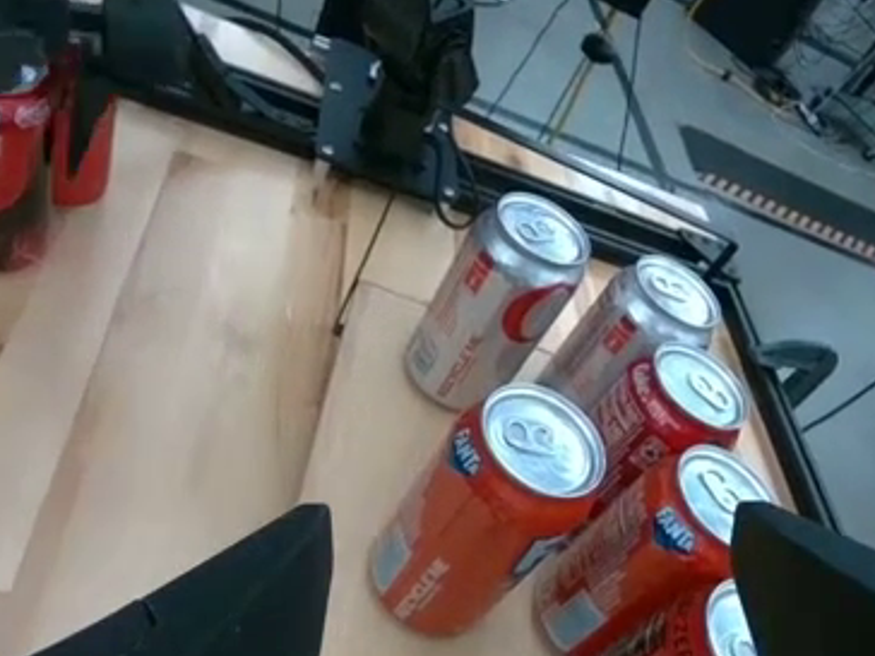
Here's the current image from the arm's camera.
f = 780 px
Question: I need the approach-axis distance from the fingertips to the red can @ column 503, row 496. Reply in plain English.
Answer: It's 16.3cm.

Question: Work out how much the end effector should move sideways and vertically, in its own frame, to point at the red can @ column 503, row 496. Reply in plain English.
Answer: Move the gripper 0.2cm to the right and 8.1cm down.

